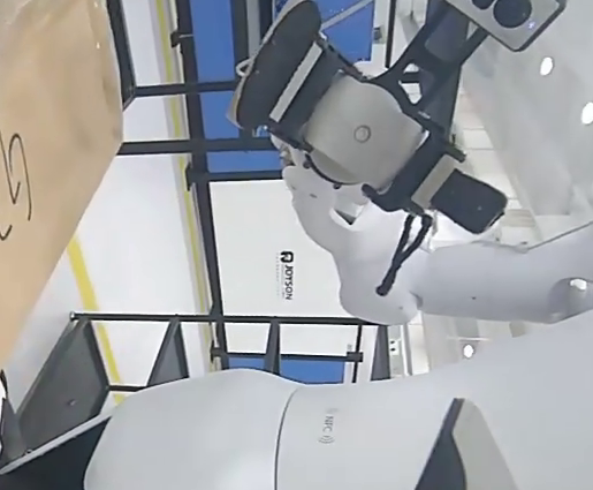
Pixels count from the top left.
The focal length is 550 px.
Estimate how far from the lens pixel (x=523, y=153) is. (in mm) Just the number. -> 5729
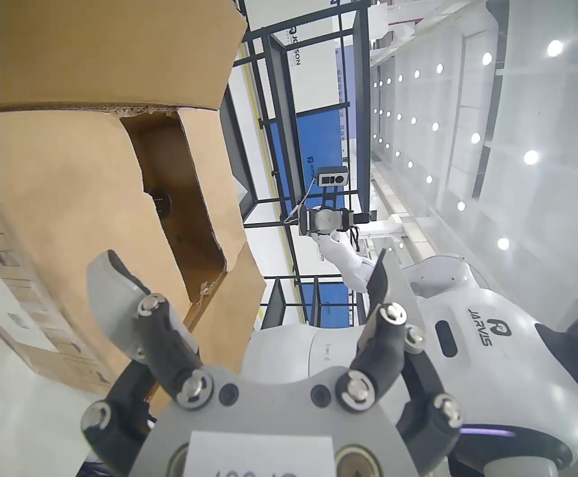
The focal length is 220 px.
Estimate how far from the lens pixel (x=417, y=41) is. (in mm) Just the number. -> 4136
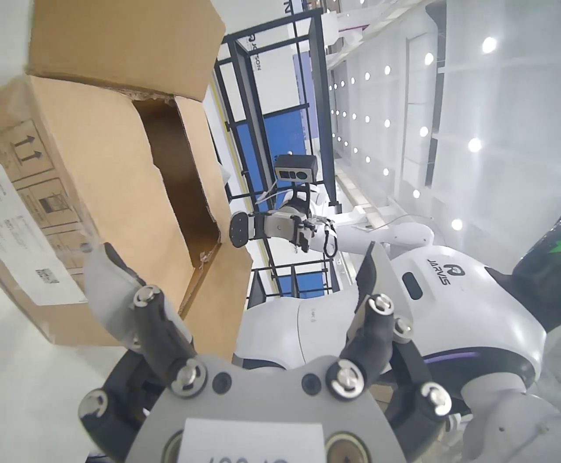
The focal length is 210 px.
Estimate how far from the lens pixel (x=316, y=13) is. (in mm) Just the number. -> 710
